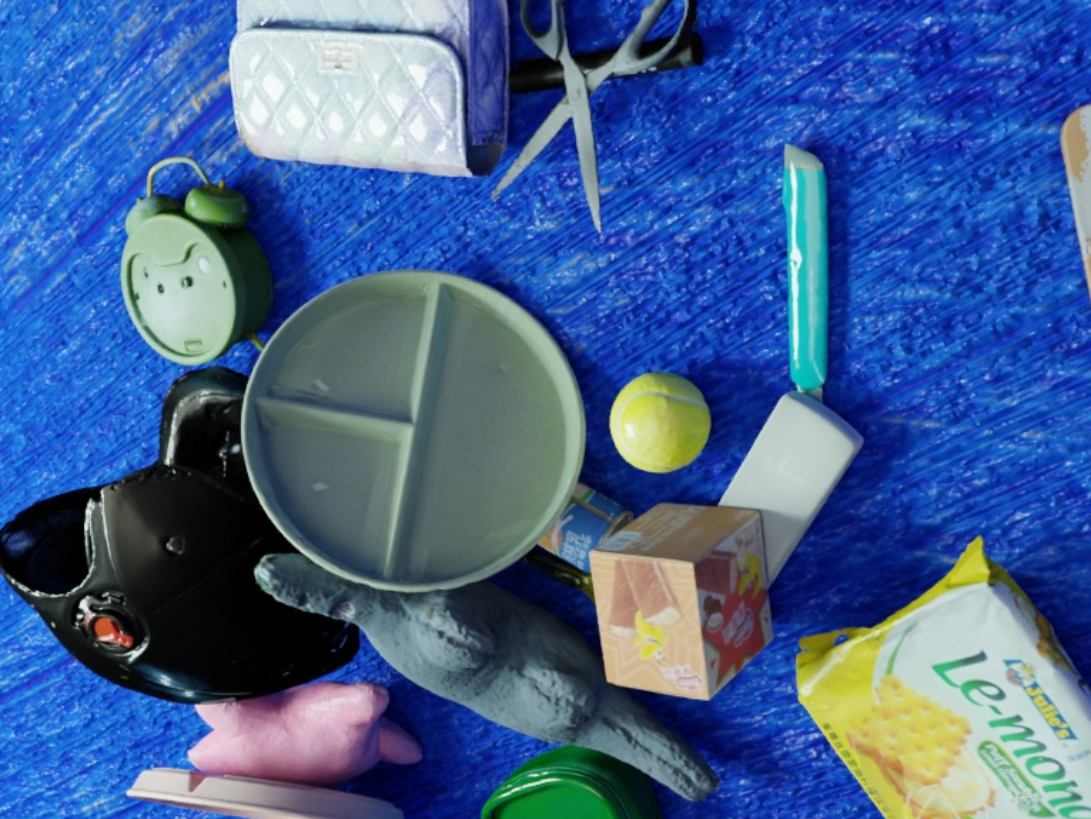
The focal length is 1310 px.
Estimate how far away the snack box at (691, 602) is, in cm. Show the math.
Edges: (680, 504), (680, 697)
Real size ≈ 12.5 cm
Size in pixels = 697 - 504 = 193 px
Depth = focal length · real size / size in pixels = 1310 · 12.5 / 193 = 84.8 cm
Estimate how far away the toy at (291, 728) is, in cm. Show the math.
Edges: (192, 766), (401, 726)
Real size ≈ 17.5 cm
Size in pixels = √((401 - 192)² + (766 - 726)²) = 213 px
Depth = focal length · real size / size in pixels = 1310 · 17.5 / 213 = 107.6 cm
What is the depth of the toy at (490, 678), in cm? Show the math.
Edges: (262, 558), (718, 786)
Real size ≈ 36.2 cm
Size in pixels = √((718 - 262)² + (786 - 558)²) = 510 px
Depth = focal length · real size / size in pixels = 1310 · 36.2 / 510 = 93.0 cm
